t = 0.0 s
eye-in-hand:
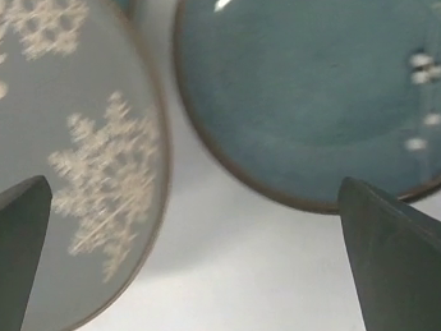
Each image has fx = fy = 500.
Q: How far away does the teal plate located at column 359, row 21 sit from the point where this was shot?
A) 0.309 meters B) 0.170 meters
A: A) 0.309 meters
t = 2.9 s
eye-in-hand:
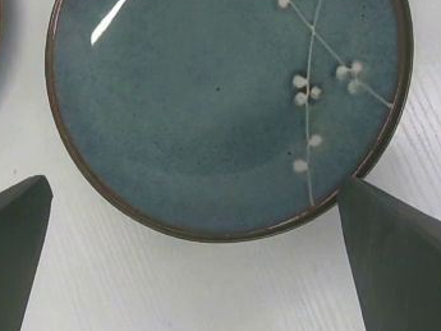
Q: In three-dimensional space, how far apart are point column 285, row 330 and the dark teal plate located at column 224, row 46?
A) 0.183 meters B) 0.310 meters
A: A) 0.183 meters
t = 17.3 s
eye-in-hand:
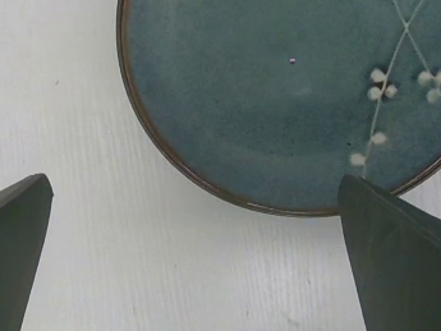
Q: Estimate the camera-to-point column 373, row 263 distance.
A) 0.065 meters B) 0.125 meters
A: B) 0.125 meters
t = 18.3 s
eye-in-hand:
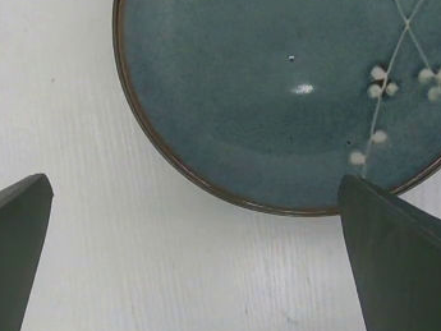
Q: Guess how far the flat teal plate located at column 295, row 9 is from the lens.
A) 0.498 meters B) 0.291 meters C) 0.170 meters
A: B) 0.291 meters
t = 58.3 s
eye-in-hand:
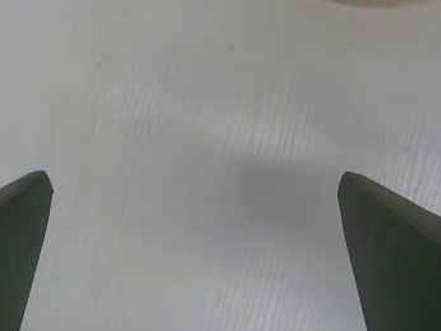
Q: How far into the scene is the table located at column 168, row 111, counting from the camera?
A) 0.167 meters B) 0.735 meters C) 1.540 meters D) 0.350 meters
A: D) 0.350 meters
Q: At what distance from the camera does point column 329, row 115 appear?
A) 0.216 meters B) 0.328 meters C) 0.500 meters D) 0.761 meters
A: B) 0.328 meters
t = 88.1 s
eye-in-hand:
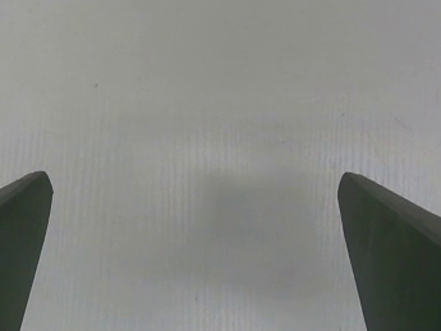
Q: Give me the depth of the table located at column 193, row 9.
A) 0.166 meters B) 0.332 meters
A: B) 0.332 meters
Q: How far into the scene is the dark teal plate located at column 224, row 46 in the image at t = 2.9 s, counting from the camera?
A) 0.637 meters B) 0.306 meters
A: B) 0.306 meters
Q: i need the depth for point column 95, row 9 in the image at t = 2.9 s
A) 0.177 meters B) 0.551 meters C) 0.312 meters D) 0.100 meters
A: C) 0.312 meters
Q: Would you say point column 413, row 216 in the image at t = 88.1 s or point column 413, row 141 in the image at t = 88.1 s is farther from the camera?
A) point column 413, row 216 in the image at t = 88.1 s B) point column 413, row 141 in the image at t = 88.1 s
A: B) point column 413, row 141 in the image at t = 88.1 s
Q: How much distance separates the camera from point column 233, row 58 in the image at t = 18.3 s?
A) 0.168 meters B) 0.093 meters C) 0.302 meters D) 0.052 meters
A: C) 0.302 meters
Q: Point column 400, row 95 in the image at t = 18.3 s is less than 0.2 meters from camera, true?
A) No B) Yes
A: A) No
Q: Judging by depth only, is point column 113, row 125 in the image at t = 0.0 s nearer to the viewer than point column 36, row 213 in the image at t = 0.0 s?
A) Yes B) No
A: B) No
